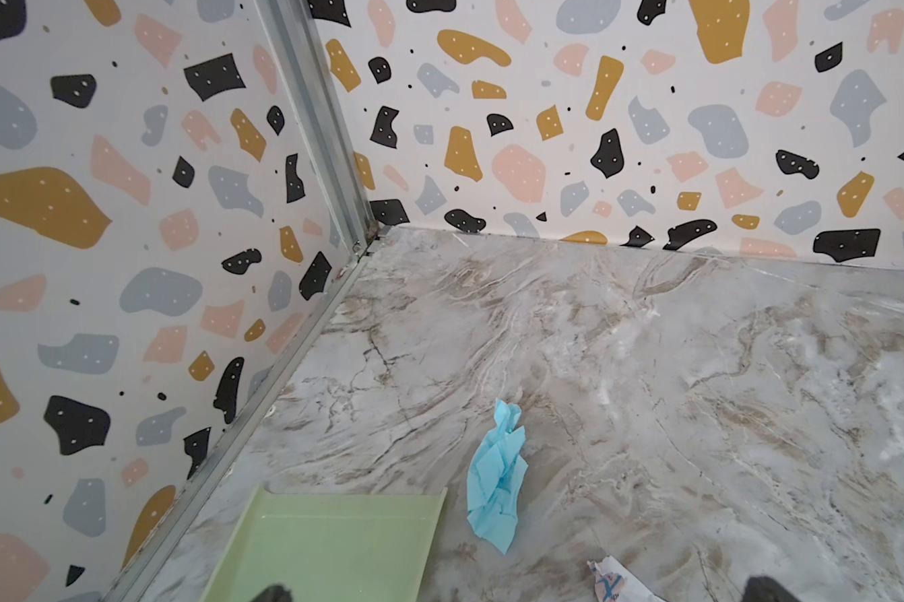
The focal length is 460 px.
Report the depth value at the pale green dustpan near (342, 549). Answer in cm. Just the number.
28.6
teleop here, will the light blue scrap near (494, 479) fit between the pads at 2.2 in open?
yes
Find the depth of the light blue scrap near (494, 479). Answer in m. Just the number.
0.296
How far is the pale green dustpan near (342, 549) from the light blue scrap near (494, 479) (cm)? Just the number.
10.3
